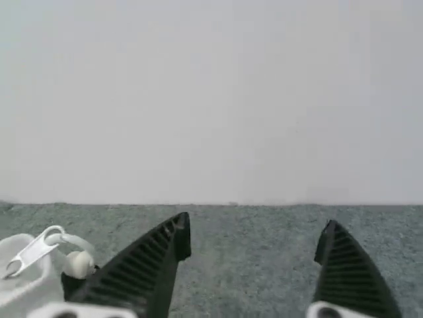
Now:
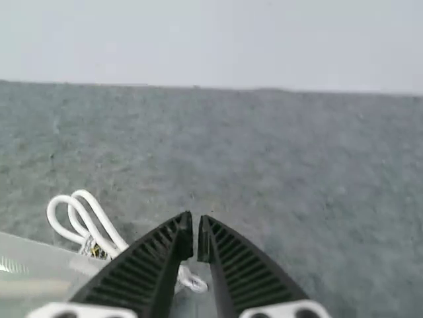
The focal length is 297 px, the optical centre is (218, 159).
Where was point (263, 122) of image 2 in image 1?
[299, 242]
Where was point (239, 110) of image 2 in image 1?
[275, 228]
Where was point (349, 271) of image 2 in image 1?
out of view
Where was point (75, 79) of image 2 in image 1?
[127, 200]
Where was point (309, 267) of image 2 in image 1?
out of view
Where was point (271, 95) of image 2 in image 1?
[305, 209]
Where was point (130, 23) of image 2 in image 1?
[175, 156]
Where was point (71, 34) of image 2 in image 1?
[125, 166]
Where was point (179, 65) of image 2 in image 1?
[217, 185]
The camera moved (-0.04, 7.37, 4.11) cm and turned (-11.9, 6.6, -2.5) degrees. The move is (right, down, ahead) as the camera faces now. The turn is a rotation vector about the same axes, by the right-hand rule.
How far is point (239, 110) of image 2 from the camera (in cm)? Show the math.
In image 1: (275, 228)
Lens distortion: small
Corrected for the turn = (275, 228) rotated by (11.9, -6.6, 2.5) degrees = (237, 166)
Disparity in y = 166 − 110 = 56 px
Pixels from centre = 166 − 159 = 7 px
Depth = (focal length × move down − pixels from centre × move ahead) ÷ disparity = (297 × 7.37 − 7 × 4.11) ÷ 56 = (2188.89 − 28.77) ÷ 56 = 2160.12 ÷ 56 = 38.6 cm
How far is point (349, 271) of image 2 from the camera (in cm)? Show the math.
In image 1: out of view, so can't triangulate
Depth by eye ≈ 21.4 cm
